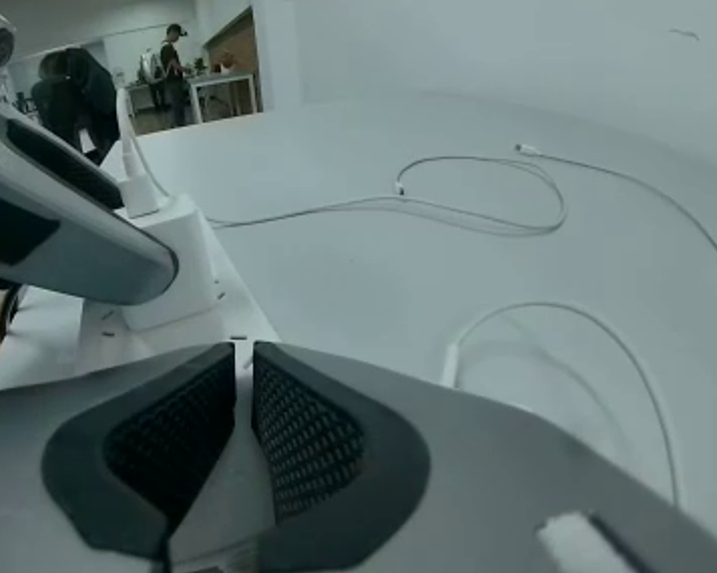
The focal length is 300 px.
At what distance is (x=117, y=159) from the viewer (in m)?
0.387

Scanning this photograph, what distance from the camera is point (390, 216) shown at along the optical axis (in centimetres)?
26.8

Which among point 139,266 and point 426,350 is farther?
point 426,350

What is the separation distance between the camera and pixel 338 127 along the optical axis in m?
0.516

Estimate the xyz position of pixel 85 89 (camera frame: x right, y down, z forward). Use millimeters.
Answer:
(-1482, -1048, 960)

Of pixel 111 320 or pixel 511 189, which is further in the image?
pixel 511 189

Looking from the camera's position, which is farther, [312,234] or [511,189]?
[511,189]

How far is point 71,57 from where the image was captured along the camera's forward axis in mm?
820

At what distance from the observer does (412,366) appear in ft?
0.516

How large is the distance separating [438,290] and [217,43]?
5108 millimetres

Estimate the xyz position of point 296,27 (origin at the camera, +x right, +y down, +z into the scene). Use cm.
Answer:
(-33.6, -191.4, 169.9)

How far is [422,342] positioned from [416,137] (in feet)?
1.302

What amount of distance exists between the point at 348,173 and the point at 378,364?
0.247 m

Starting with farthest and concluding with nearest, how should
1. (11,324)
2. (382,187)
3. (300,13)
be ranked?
1. (300,13)
2. (382,187)
3. (11,324)

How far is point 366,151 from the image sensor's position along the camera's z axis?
40.5 cm

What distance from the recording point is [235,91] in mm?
3502

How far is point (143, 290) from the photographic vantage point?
103 millimetres

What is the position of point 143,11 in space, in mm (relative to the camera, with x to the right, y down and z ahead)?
(-3058, -4174, 2514)

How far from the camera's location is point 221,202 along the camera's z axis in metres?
0.275

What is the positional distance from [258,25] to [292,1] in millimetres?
396

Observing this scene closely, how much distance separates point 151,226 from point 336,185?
24.2cm

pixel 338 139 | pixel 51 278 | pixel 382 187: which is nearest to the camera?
pixel 51 278

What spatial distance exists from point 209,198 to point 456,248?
0.790 ft
